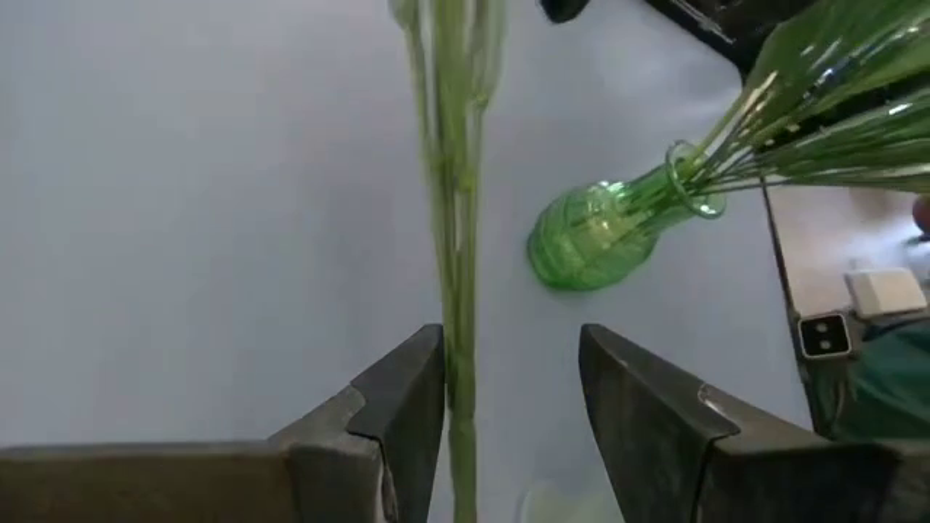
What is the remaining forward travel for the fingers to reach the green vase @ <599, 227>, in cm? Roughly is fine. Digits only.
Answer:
20
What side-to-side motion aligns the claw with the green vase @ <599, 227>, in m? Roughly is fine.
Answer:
right: 0.07
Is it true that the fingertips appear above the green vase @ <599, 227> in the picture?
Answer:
no
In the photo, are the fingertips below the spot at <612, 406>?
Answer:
no
